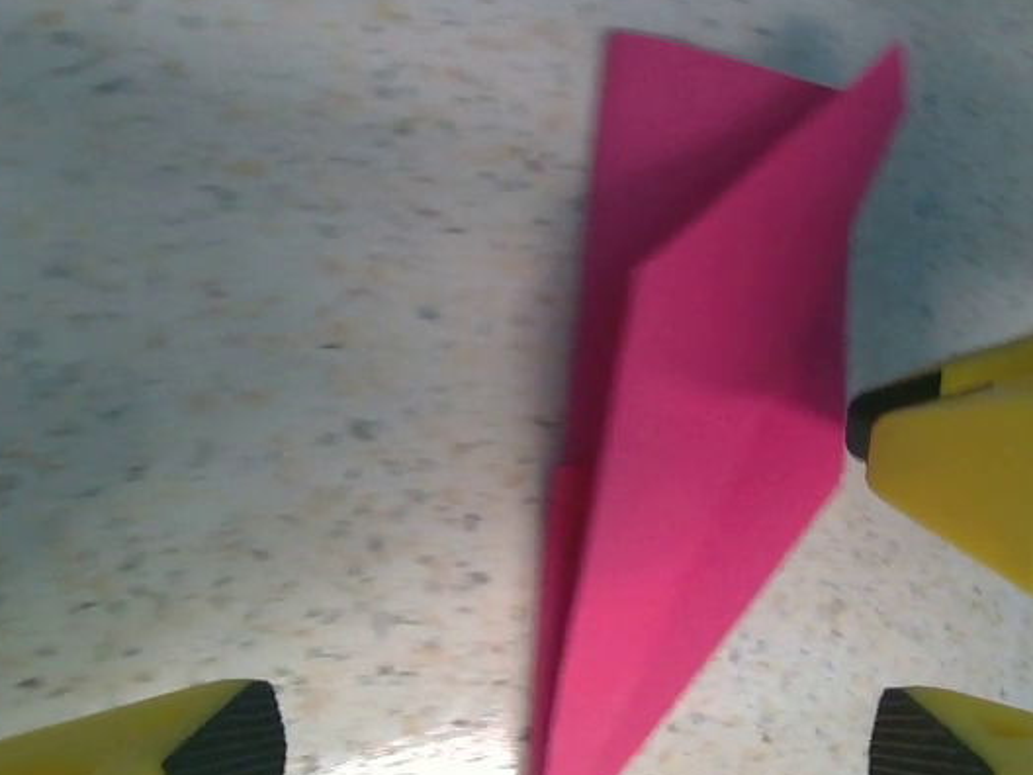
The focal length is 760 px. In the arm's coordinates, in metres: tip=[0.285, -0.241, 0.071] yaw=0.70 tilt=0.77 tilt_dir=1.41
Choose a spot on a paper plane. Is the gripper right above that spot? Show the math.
Paper plane: at (722, 464)
Going straight down, the gripper lands at: (383, 622)
Error right in the picture ≈ 0.072 m
Error up in the picture ≈ 0.030 m
Picture right, in the arm's axes = (cos(yaw), sin(yaw)) = (cos(0.70), sin(0.70)) = (0.765, 0.644)
Picture up, in the arm's axes = (-sin(yaw), cos(yaw)) = (-0.644, 0.765)
Move = error right × picture right + error up × picture up = 0.072 × (0.765, 0.644) + 0.030 × (-0.644, 0.765) = (0.036, 0.069) m
Target = tip + move = (0.285, -0.241) + (0.036, 0.069) = (0.321, -0.172) m
Length of the move = √(0.036² + 0.069²) = 0.078 m
Lined up (within 0.02 m)? 0.078 ≥ 0.02, so no
